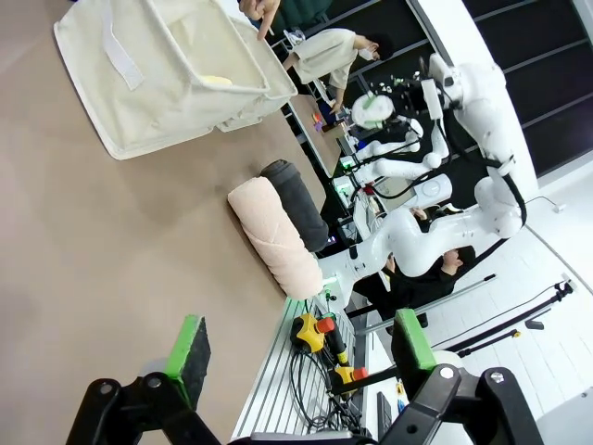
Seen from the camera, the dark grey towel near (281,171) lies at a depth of 65.7 cm.
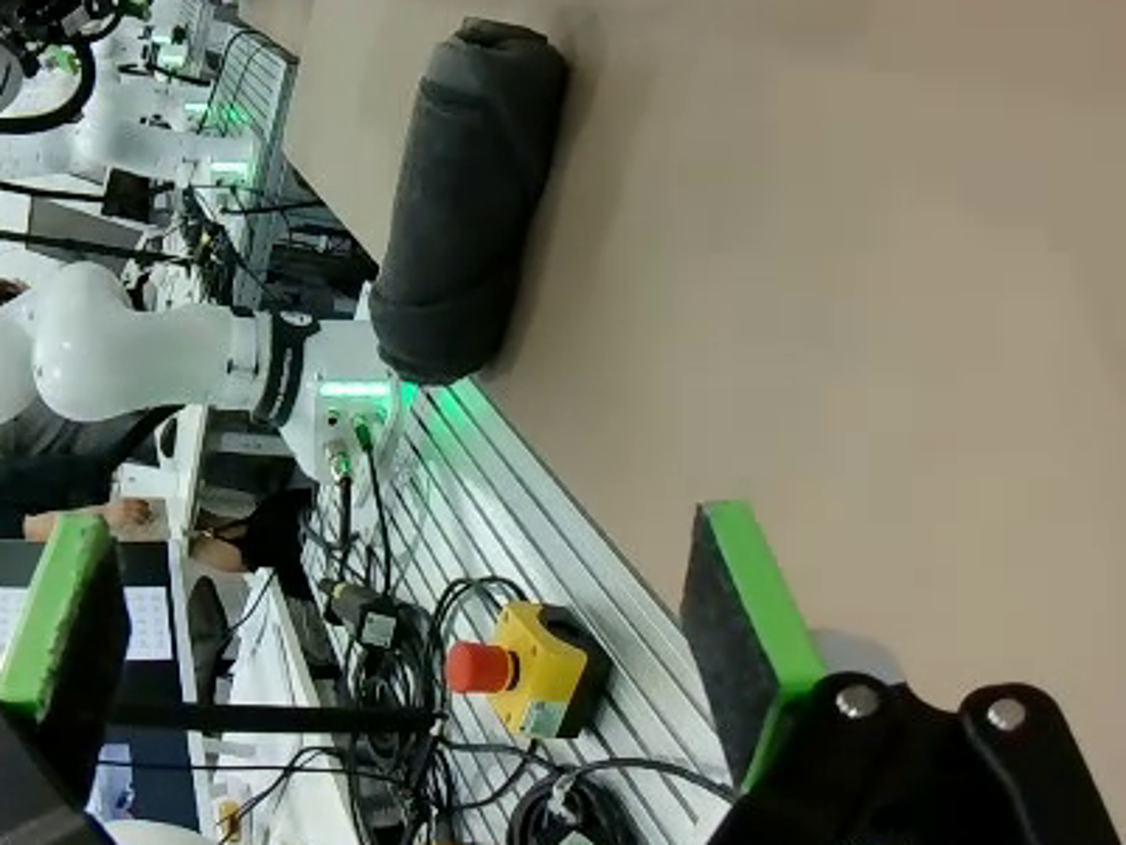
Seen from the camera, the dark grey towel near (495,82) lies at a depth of 53.1 cm.
